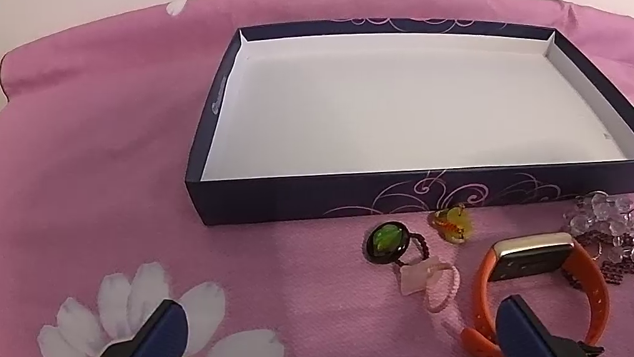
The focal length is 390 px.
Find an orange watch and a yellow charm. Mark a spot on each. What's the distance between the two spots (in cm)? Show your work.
Orange watch: at (526, 256), depth ≈ 15.5 cm
Yellow charm: at (453, 222), depth ≈ 18.4 cm
Gap across the image ≈ 3.0 cm
Depth gap = 18.4 - 15.5 = 2.9 cm
Distance = sqrt(gap across the image^2 + depth gap^2) = sqrt(3.0^2 + 2.9^2) = 4.2 cm
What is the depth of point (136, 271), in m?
0.173
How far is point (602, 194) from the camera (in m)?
0.184
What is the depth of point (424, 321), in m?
0.156
